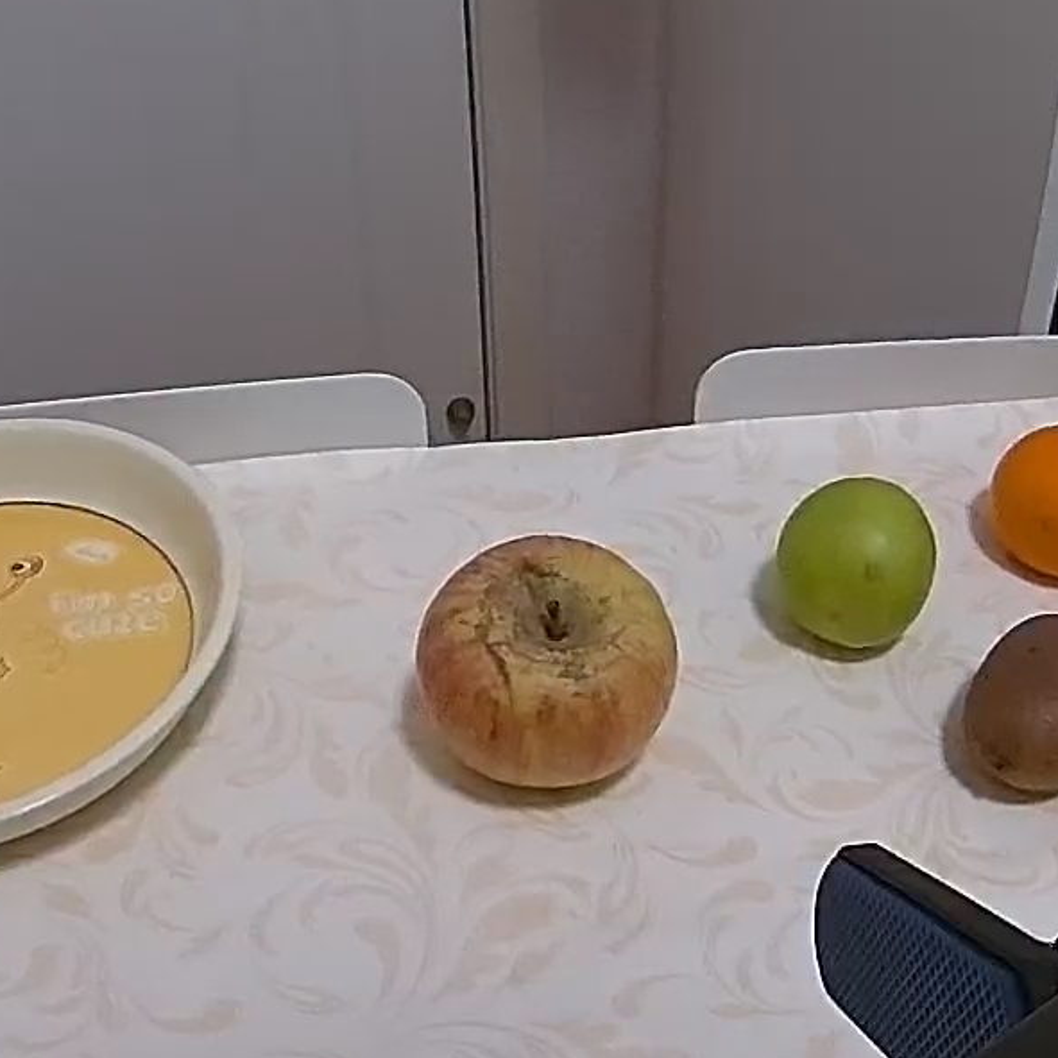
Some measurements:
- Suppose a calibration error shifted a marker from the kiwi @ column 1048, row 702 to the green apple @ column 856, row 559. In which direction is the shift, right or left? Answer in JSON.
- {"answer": "left"}
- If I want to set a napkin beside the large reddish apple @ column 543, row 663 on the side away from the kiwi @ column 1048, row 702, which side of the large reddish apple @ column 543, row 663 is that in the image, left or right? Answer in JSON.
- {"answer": "left"}
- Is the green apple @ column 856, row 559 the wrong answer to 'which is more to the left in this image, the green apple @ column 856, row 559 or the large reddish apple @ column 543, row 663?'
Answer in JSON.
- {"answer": "yes"}
